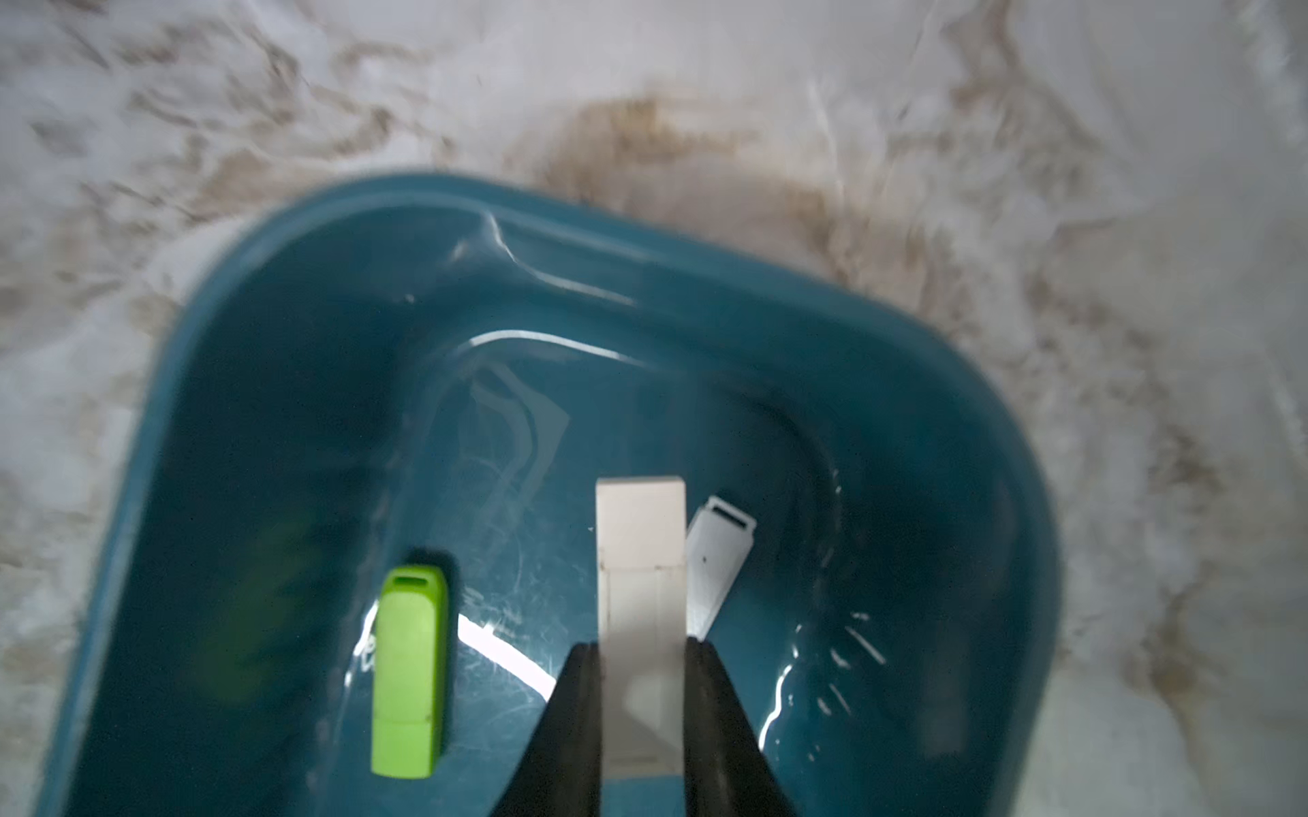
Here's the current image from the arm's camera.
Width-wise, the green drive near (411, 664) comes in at 2.1 cm.
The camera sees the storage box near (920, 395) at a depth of 8.5 cm.
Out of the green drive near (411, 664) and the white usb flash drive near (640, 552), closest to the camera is the white usb flash drive.
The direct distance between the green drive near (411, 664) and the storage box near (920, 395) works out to 14.9 cm.
